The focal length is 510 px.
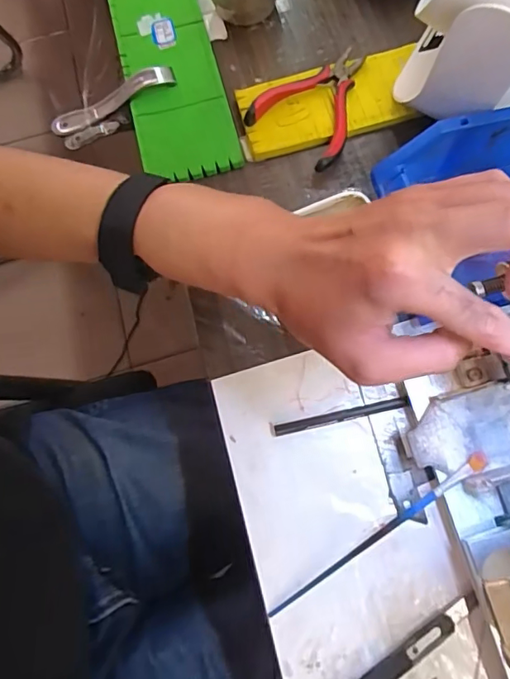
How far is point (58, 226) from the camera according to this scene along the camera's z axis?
0.956 feet

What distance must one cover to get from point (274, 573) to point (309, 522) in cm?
3.6

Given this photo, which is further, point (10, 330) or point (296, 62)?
point (10, 330)

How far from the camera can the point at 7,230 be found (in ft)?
1.017

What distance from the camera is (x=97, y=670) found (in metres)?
0.443

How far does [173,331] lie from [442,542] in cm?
82.3

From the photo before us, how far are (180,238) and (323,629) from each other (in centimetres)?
25.8

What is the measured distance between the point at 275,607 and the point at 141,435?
0.193 meters

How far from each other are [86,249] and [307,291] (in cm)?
14.3

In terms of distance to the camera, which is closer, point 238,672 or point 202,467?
point 238,672

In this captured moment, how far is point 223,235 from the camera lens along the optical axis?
0.254 m

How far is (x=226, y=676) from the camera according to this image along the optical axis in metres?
0.446

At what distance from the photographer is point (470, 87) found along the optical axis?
310mm

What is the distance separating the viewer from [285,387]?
376 millimetres

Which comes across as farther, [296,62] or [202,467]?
[202,467]

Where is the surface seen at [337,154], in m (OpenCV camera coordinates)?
(0.067, -0.151, 0.391)

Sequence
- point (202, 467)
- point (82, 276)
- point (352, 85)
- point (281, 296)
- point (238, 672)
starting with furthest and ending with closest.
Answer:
1. point (82, 276)
2. point (202, 467)
3. point (238, 672)
4. point (352, 85)
5. point (281, 296)

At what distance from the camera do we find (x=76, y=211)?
11.16 inches

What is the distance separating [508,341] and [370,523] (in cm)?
19.2

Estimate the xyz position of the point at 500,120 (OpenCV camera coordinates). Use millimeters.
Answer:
(165, -148, 314)

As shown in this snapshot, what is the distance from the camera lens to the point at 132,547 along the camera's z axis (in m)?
0.488

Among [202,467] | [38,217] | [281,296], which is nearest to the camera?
[281,296]

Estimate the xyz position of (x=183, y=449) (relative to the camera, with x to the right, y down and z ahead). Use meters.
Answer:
(-0.063, 0.093, 0.495)
